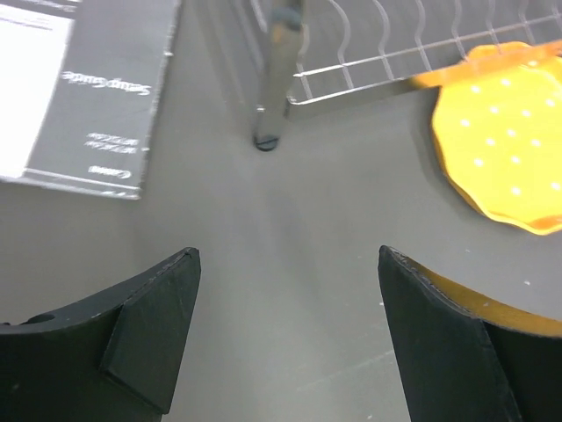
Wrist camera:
Does the booklet seen at [82, 68] fall inside the left half of the frame? -> yes
If the image were mistakenly rotated a full 360 degrees, which side of centre would the orange plate seen at [496, 119] land on, left or right? -> right
